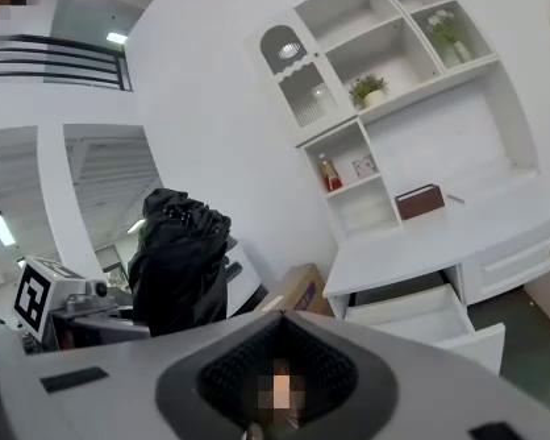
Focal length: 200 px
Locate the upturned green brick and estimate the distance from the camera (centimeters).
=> not in view
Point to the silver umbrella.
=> not in view
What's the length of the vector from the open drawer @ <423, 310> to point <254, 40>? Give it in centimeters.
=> 134.8 cm
